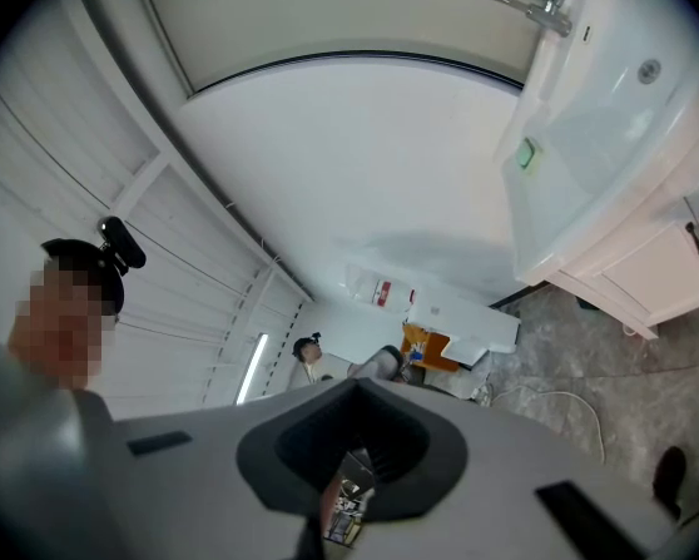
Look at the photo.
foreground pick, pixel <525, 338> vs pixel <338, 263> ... pixel <525, 338>
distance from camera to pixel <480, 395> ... 1.26 m
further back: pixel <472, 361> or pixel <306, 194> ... pixel <472, 361>
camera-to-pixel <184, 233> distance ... 1.40 m
